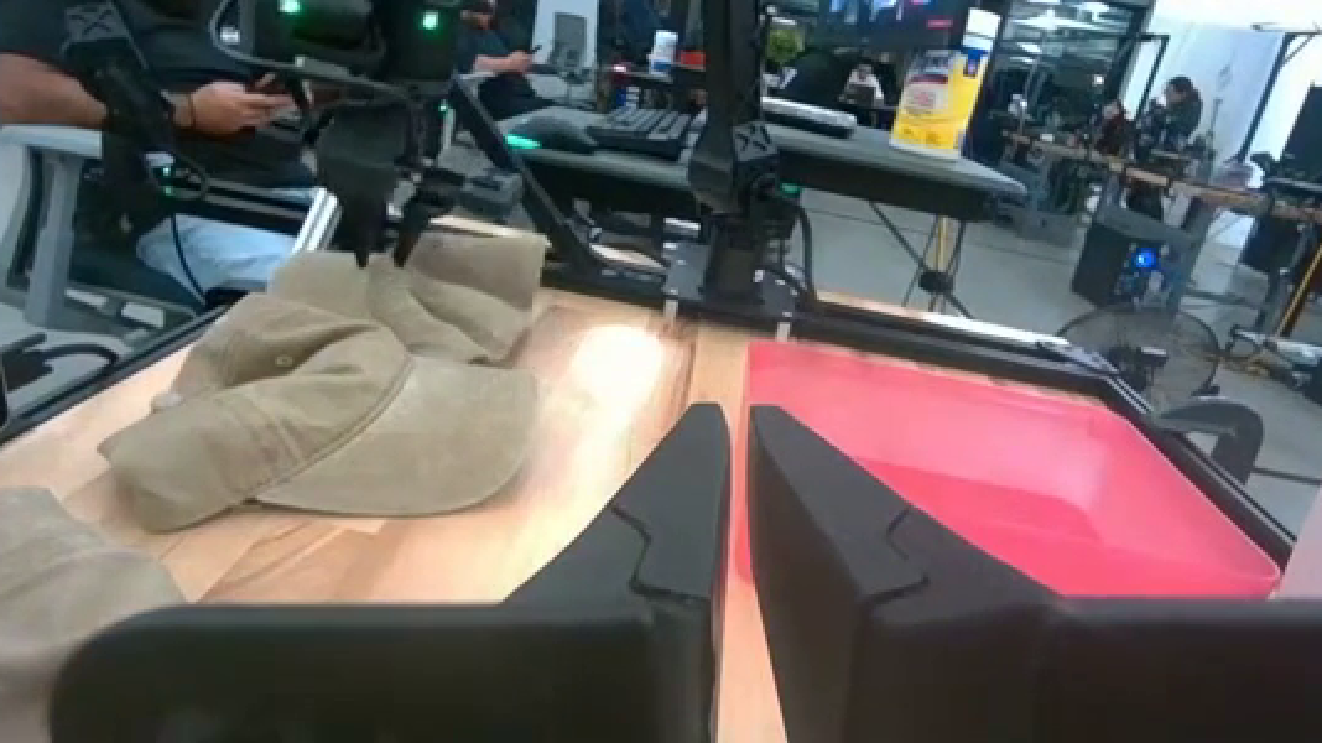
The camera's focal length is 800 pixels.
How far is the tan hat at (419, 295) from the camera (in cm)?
58.6
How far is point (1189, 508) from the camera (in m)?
0.437
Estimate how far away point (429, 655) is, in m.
0.033
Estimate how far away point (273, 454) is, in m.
0.377
